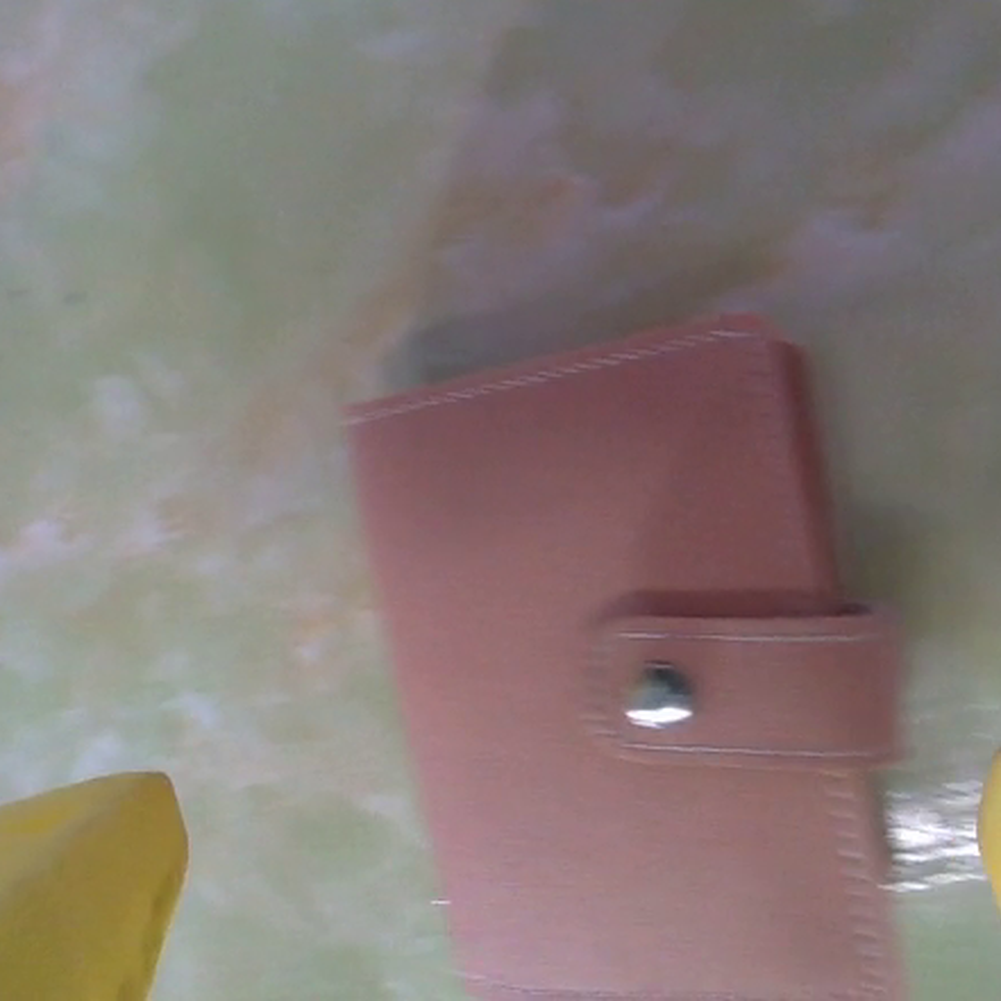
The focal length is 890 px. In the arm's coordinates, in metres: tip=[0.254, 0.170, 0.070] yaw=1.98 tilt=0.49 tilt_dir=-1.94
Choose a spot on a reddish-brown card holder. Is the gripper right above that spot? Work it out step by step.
Reddish-brown card holder: pixel (627, 707)
Spot straight below the gripper: (670, 683)
Error right in the image ≈ -0.006 m
Error up in the image ≈ -0.005 m
Image right, in the arm's axes = (cos(yaw), sin(yaw)) = (cos(1.98), sin(1.98)) = (-0.398, 0.917)
Image up, in the arm's axes = (-sin(yaw), cos(yaw)) = (-0.917, -0.398)
Move = error right * image right + error up * image up = -0.006 * (-0.398, 0.917) + (-0.005) * (-0.917, -0.398) = (0.007, -0.004) m
Goal = tip + move = (0.254, 0.170) + (0.007, -0.004) = (0.261, 0.166) m
Distance to move = sqrt(0.007^2 + (-0.004)^2) = 0.008 m
Lined up (within 0.02 m)? 0.008 < 0.02, so yes
